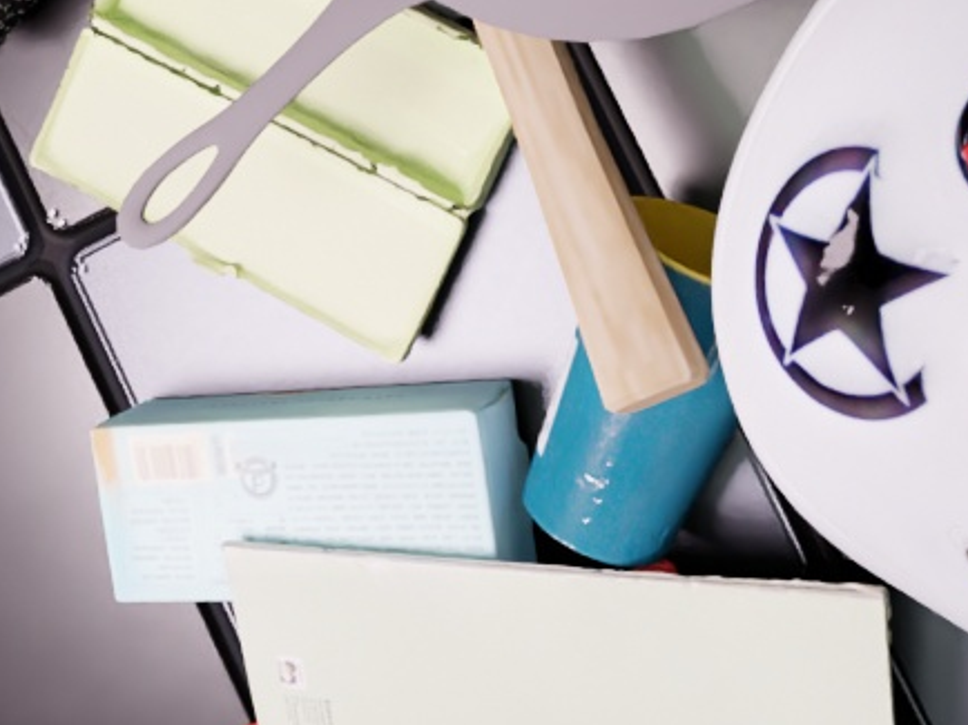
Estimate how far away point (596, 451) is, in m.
0.717
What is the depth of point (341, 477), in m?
0.798
